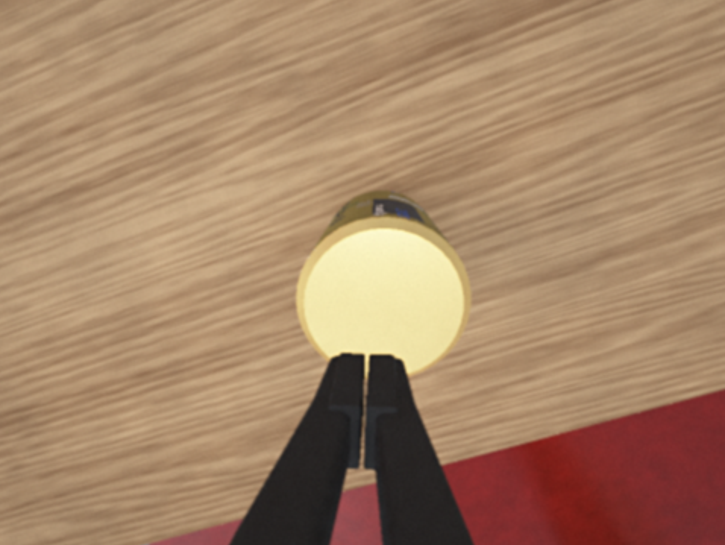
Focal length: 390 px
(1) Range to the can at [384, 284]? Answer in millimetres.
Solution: 159 millimetres
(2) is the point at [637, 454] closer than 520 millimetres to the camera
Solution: No
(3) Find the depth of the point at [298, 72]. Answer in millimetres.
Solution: 237 millimetres
